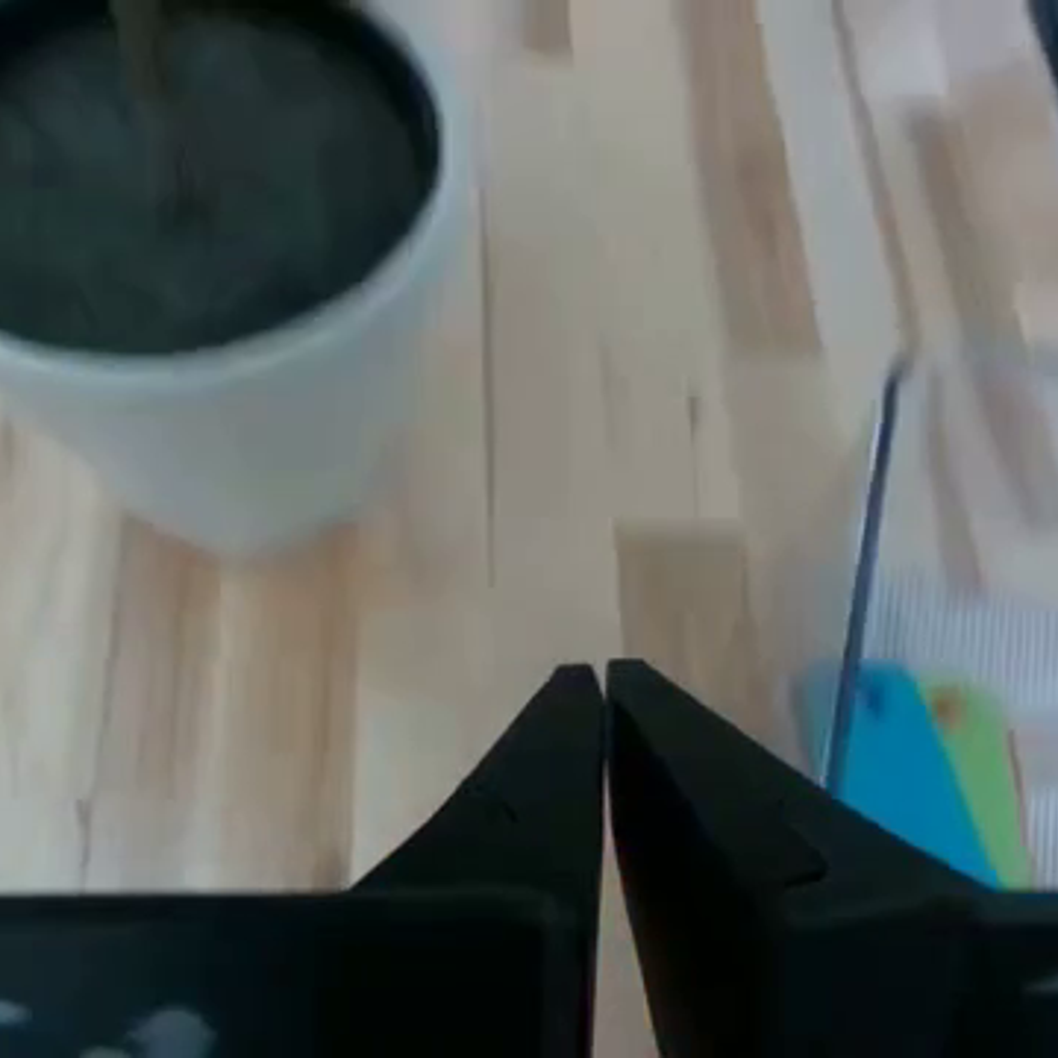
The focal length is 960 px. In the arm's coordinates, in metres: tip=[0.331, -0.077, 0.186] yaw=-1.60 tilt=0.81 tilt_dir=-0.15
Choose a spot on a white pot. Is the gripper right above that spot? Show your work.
White pot: pixel (154, 268)
Where the gripper would land: (470, 884)
Error right in the picture ≈ -0.082 m
Error up in the picture ≈ 0.117 m
Picture right, in the arm's axes = (cos(yaw), sin(yaw)) = (cos(-1.60), sin(-1.60)) = (-0.029, -1.000)
Picture up, in the arm's axes = (-sin(yaw), cos(yaw)) = (1.000, -0.029)
Move = error right × picture right + error up × picture up = -0.082 × (-0.029, -1.000) + 0.117 × (1.000, -0.029) = (0.119, 0.079) m
Goal = tip + move = (0.331, -0.077) + (0.119, 0.079) = (0.450, 0.002) m
Distance to move = √(0.119² + 0.079²) = 0.143 m
Lined up (within 0.02 m)? 0.143 ≥ 0.02, so no
